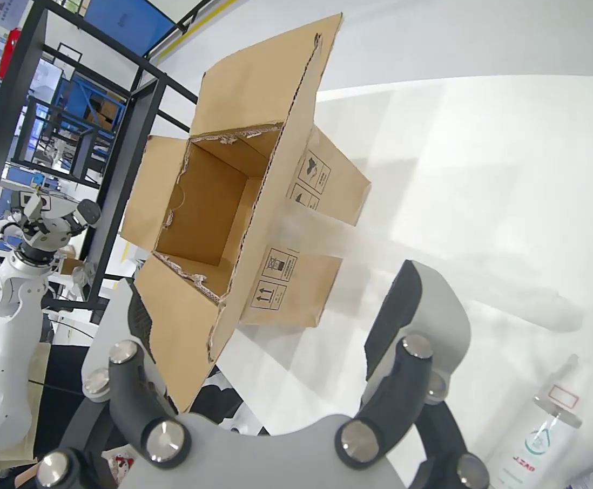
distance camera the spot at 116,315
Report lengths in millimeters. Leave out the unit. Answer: 90
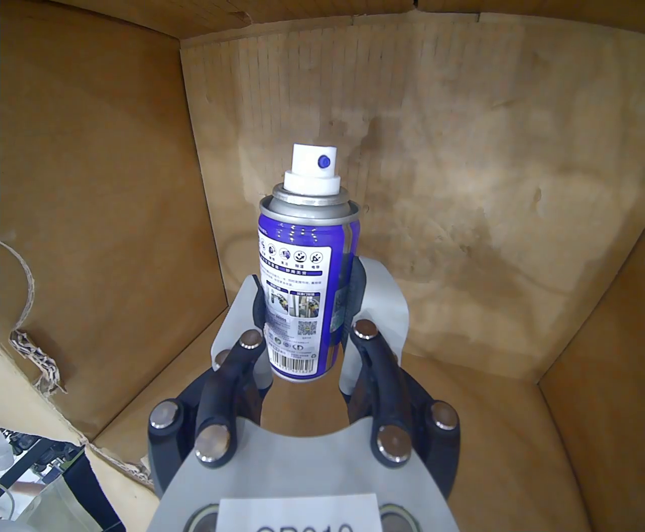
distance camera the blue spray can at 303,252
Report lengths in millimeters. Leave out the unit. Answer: 92
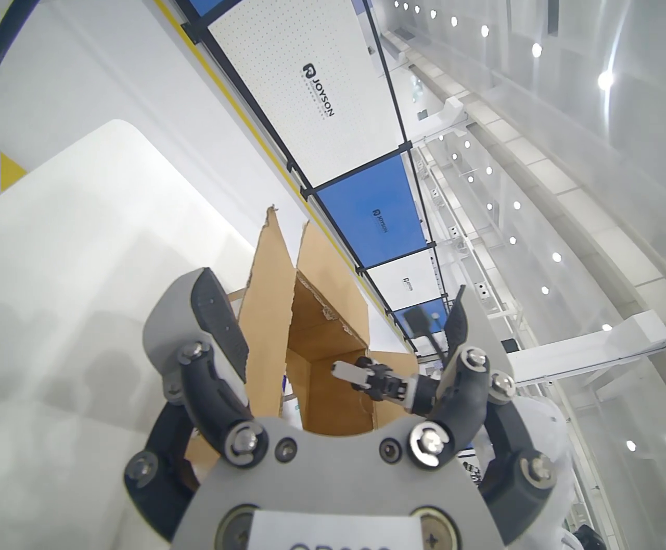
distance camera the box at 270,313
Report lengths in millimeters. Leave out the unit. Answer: 239
